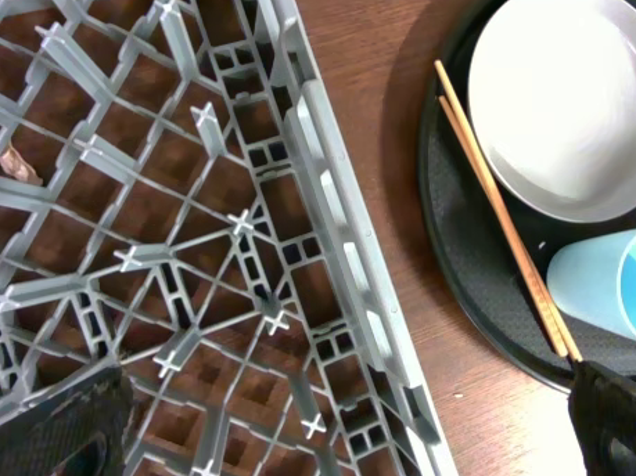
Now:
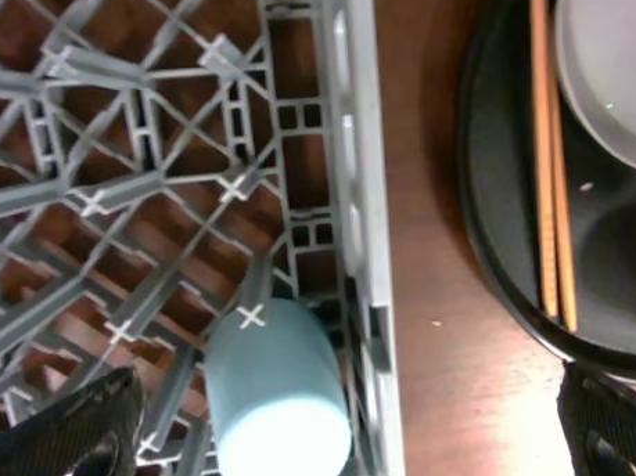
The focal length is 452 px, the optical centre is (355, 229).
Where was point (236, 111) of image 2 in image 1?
[249, 259]
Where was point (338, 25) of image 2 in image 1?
[326, 178]
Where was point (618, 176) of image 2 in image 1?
[562, 230]
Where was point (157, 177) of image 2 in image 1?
[195, 331]
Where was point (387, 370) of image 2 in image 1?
[436, 440]
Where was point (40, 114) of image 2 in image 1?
[87, 303]
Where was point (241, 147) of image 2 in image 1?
[259, 287]
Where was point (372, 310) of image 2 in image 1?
[408, 393]
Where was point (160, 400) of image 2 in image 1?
out of view
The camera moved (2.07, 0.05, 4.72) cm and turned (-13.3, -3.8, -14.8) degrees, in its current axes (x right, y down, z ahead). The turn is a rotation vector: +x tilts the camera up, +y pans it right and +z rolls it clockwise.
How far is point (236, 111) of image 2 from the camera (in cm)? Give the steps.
Match in image 1: (249, 259)
Lens distortion: small
With the camera's turn undone = (249, 259) rotated by (13.3, 3.8, 14.8) degrees = (288, 130)
Disparity in x = 288 - 236 = 52 px
Pixels from centre = 288 - 355 = -67 px
Depth = (focal length * move right - pixels from centre * move ahead) / disparity = (452 * 2.07 - (-67) * 4.72) / 52 = (935.64 - (-316.24)) / 52 = 1251.88 / 52 = 24.1 cm
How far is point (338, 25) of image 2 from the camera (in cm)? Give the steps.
Match in image 1: (326, 178)
Lens distortion: small
With the camera's turn undone = (326, 178) rotated by (13.3, 3.8, 14.8) degrees = (384, 66)
Disparity in x = 384 - 338 = 46 px
Pixels from centre = 384 - 355 = 29 px
Depth = (focal length * move right - pixels from centre * move ahead) / disparity = (452 * 2.07 - 29 * 4.72) / 46 = (935.64 - 136.88) / 46 = 798.76 / 46 = 17.4 cm
